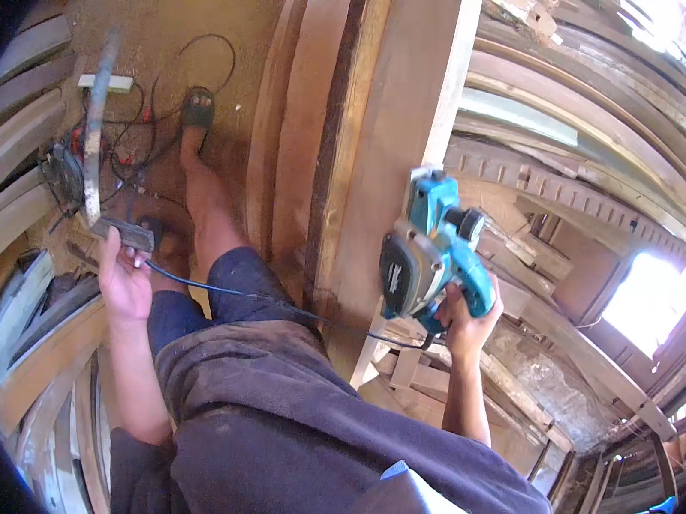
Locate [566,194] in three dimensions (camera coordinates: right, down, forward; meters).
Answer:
(0.876, -0.241, 0.744)

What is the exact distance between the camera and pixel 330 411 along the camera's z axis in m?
0.248

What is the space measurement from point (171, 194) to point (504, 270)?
1.527 metres

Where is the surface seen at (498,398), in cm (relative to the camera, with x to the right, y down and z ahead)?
(114.0, 108.0, 152.6)

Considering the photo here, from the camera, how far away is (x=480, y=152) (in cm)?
82.6

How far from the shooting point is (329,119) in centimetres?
37.2

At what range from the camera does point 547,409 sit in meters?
1.310

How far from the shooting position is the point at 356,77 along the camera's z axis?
0.321 meters

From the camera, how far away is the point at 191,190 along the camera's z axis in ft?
1.963

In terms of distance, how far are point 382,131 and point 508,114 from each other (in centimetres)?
79.2

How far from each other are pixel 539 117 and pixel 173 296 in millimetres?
1329

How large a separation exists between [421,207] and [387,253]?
7.4cm

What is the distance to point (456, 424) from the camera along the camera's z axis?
36.9cm

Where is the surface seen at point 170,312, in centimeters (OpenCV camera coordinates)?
(-39.0, 12.7, 49.6)

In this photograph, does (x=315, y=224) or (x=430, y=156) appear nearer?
(x=430, y=156)

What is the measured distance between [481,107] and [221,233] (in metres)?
0.978

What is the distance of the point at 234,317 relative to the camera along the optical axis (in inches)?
17.42

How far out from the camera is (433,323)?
41.1 centimetres

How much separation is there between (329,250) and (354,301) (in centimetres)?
10.5
